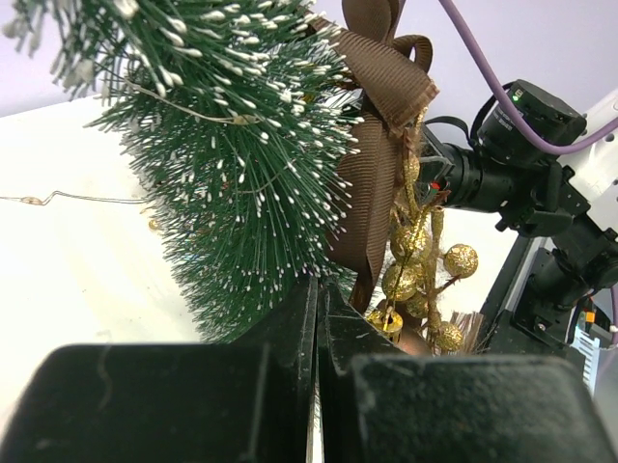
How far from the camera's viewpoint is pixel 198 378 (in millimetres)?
32

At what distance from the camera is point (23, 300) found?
1.227 ft

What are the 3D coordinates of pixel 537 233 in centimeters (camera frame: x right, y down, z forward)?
(21.6, 0.2, 36.2)

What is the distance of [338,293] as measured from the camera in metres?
0.12

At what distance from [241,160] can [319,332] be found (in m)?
0.06

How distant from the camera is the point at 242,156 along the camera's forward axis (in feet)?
0.40

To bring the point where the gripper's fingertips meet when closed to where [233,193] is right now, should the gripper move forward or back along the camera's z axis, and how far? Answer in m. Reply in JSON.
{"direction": "back", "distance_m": 0.018}

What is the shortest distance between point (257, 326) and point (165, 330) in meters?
0.34

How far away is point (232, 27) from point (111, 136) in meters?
0.57

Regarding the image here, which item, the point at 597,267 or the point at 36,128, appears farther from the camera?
the point at 36,128

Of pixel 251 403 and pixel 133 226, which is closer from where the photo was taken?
pixel 251 403

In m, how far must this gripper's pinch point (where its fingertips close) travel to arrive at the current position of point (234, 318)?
0.04

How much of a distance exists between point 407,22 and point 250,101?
82.4 centimetres

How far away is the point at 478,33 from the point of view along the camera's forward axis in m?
0.72

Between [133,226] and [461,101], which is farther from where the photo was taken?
[461,101]

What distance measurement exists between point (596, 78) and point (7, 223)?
2.931 ft

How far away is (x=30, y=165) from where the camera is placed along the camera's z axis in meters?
0.50

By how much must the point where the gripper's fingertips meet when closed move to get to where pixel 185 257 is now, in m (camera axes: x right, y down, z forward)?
(-0.053, -0.009, 0.004)

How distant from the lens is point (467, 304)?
512mm

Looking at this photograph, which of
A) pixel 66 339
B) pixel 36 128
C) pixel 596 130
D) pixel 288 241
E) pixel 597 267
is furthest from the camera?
pixel 36 128

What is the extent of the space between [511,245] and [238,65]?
0.64 m

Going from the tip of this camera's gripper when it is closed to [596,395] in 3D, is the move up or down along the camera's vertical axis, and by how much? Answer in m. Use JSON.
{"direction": "down", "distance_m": 0.179}

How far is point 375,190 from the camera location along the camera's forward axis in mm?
127

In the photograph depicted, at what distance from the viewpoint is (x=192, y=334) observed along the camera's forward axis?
15.43 inches

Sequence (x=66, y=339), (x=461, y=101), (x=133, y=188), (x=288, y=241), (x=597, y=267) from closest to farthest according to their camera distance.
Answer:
(x=288, y=241)
(x=66, y=339)
(x=597, y=267)
(x=133, y=188)
(x=461, y=101)

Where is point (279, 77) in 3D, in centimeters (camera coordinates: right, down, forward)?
(-1.0, -4.6, 11.1)

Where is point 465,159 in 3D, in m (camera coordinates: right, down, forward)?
(0.129, -0.062, 0.319)
